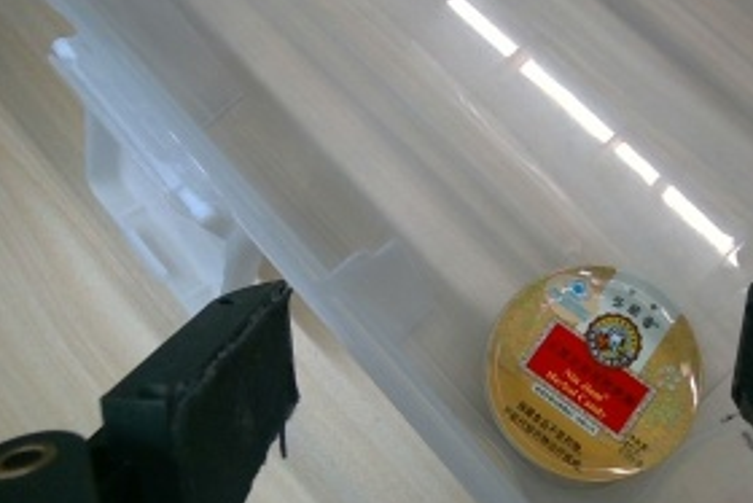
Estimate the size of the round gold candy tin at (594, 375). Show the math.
Actual size ≈ 6.7 cm
Edge pixels: (594, 267), (594, 480)
Size in the image = 480 − 267 = 213 px
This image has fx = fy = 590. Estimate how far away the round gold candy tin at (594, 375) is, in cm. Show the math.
Distance from the camera = focal length × actual size ÷ size in the image = 590 × 6.7 ÷ 213 = 18.6 cm
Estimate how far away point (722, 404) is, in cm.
20.9
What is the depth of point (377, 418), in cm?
21.4
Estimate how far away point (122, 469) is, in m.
0.06
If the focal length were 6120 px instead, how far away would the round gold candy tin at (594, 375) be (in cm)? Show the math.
Distance from the camera = focal length × actual size ÷ size in the image = 6120 × 6.7 ÷ 213 = 192.5 cm
